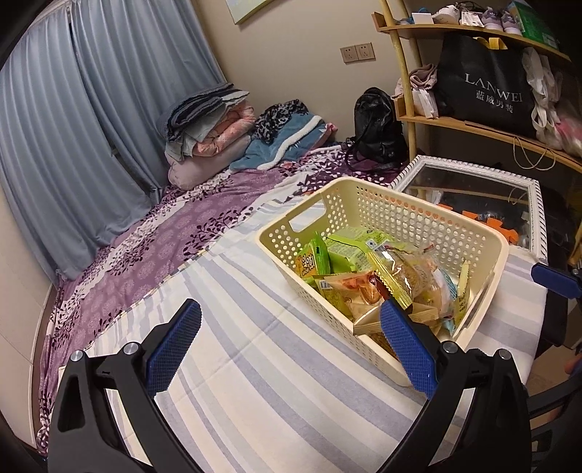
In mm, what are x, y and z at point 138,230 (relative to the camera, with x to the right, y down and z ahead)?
(-878, -45, 1094)

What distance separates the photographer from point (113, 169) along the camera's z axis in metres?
1.025

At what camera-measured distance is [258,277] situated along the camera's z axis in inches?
16.25

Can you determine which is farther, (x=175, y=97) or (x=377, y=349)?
(x=175, y=97)

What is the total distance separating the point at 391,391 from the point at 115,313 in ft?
2.743

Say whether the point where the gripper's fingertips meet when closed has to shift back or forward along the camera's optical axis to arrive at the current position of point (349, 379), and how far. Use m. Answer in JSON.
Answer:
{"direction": "forward", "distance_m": 0.087}

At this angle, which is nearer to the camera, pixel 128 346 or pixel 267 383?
pixel 128 346

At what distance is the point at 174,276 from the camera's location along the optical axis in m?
0.644

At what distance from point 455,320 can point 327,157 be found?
97.4 cm

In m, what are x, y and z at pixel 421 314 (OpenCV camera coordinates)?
(0.114, 0.065, 0.160)

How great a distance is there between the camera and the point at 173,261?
729 mm

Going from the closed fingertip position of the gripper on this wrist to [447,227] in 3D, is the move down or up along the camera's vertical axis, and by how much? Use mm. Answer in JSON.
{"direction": "up", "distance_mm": 48}

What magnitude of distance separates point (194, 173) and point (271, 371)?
49.11 inches

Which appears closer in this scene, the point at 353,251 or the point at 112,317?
the point at 353,251

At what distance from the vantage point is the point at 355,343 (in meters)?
0.215

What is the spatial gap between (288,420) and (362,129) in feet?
3.183

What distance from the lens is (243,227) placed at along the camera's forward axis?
73.4 centimetres

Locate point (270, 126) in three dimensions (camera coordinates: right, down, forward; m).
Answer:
(-0.100, -0.626, 1.143)

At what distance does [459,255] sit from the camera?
0.763 ft

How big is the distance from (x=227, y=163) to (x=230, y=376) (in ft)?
4.138

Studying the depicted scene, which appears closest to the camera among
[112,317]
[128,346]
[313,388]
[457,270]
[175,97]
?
[128,346]

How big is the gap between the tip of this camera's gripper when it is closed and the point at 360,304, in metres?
0.106

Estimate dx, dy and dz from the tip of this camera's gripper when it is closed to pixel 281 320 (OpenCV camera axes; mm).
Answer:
(-10, 86, 187)

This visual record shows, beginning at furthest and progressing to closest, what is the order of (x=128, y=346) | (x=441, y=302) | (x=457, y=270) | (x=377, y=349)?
1. (x=457, y=270)
2. (x=441, y=302)
3. (x=377, y=349)
4. (x=128, y=346)

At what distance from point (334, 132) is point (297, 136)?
23.1 cm

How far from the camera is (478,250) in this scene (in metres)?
0.203

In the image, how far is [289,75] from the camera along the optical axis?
1084 mm
